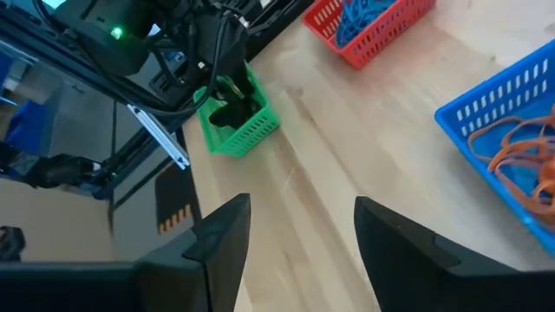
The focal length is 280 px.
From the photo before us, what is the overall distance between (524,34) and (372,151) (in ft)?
0.619

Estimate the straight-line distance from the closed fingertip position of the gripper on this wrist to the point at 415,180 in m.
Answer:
0.225

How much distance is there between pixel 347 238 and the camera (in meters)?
0.307

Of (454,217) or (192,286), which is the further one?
(454,217)

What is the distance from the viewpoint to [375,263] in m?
0.088

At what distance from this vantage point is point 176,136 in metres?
0.584

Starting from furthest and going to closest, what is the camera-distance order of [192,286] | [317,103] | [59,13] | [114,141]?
[114,141]
[317,103]
[59,13]
[192,286]

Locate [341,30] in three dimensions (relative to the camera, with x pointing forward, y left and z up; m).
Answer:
(0.388, -0.088, 0.177)

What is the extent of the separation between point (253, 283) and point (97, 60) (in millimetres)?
308

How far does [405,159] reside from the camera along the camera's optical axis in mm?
305

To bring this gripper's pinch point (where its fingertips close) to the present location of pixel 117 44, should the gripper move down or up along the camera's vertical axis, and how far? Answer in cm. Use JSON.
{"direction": "up", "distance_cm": 12.3}

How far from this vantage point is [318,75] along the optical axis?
0.423 m

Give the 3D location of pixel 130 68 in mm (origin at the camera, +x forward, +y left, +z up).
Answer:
(280, 148, 91)

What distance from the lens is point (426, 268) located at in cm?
6.3

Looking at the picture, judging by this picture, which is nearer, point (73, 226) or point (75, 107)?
point (73, 226)

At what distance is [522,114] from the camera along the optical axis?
0.255 m

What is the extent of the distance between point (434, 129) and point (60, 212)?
2522 mm

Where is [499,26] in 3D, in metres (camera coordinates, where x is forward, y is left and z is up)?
(0.301, -0.239, 0.143)

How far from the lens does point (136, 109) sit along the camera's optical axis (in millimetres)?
515

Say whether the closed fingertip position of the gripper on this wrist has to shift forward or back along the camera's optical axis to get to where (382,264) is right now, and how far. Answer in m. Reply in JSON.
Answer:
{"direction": "back", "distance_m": 0.026}

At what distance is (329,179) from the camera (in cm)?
34.7

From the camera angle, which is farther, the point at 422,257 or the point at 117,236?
the point at 117,236

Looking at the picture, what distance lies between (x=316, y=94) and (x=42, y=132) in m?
4.460

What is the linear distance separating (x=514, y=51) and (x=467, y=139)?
0.355 feet

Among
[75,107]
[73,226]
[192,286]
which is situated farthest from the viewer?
[75,107]

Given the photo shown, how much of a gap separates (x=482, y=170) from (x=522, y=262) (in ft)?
0.279

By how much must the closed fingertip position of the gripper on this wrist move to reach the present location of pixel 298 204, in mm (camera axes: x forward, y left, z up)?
(249, -16, -39)
